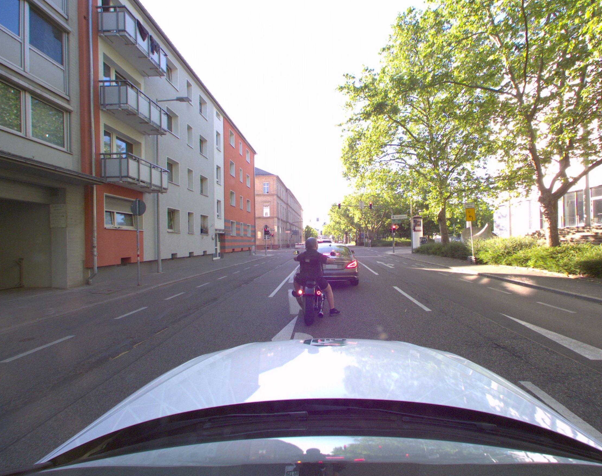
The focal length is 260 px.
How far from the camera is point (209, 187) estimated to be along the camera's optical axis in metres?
20.1

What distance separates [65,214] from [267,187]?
136 feet

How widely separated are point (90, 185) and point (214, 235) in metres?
10.7

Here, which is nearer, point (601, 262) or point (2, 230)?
point (601, 262)

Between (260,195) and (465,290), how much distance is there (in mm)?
44658

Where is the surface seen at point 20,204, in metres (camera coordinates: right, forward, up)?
(-9.62, 9.87, 1.15)

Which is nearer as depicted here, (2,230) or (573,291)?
(573,291)

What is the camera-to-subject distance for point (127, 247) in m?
11.9

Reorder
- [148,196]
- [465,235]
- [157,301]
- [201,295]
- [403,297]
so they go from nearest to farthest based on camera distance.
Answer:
[403,297] < [157,301] < [201,295] < [148,196] < [465,235]

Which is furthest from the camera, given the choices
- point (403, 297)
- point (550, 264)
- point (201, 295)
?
point (550, 264)

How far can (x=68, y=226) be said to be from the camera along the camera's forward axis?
31.4 ft

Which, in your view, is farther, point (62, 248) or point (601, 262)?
point (62, 248)

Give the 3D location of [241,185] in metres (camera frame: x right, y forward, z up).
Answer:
(-5.97, 27.45, 5.26)

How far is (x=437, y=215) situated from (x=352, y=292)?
16.3 meters

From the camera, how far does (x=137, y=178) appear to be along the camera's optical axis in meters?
11.0

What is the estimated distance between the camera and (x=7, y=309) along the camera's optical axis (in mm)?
6995

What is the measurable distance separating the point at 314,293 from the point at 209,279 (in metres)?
8.28

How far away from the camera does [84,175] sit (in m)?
9.11

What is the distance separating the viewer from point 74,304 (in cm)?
761

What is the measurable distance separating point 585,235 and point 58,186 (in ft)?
86.7

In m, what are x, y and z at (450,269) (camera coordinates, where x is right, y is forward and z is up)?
(7.66, 12.85, -1.60)

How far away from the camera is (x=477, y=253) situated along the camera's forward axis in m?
14.4

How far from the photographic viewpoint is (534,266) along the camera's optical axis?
10340mm
